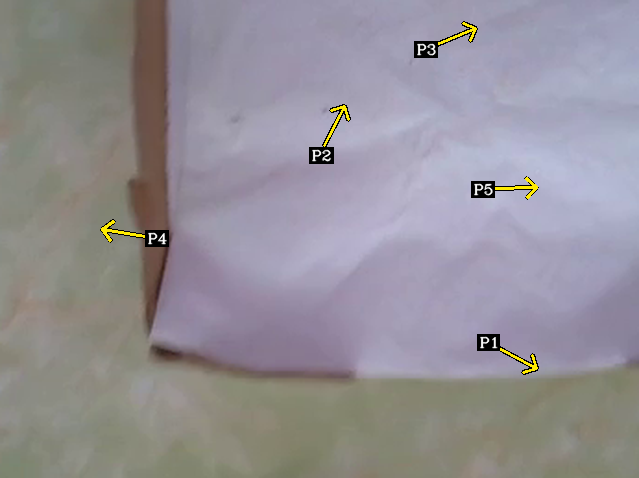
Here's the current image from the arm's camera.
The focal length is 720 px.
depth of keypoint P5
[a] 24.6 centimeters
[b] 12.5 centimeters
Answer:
a
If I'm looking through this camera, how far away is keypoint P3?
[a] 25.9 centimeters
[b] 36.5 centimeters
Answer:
a
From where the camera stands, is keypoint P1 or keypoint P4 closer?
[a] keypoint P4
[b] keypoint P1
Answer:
b
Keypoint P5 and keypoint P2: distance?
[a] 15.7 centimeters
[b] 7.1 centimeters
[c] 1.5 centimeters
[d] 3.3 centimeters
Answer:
b
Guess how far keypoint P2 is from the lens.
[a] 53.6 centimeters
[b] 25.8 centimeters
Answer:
b
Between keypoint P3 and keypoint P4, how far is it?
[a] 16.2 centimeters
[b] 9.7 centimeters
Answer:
a
